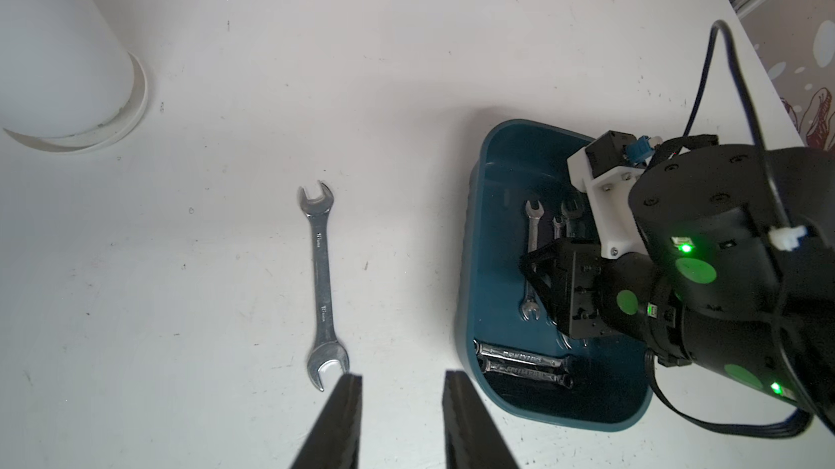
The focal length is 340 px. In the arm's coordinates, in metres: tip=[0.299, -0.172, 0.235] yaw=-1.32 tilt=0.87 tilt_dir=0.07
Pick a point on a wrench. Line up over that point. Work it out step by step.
Wrench: pixel (329, 351)
Spot straight below the gripper: (355, 352)
Error right in the picture ≈ -0.023 m
Error up in the picture ≈ 0.002 m
Picture right, in the arm's axes = (cos(yaw), sin(yaw)) = (cos(-1.32), sin(-1.32)) = (0.248, -0.969)
Picture up, in the arm's axes = (-sin(yaw), cos(yaw)) = (0.969, 0.248)
Move = error right × picture right + error up × picture up = -0.023 × (0.248, -0.969) + 0.002 × (0.969, 0.248) = (-0.004, 0.023) m
Target = tip + move = (0.299, -0.172) + (-0.004, 0.023) = (0.295, -0.149) m
Length of the move = √((-0.004)² + 0.023²) = 0.023 m
Lined up before the move (within 0.02 m)? 0.023 ≥ 0.02, so no
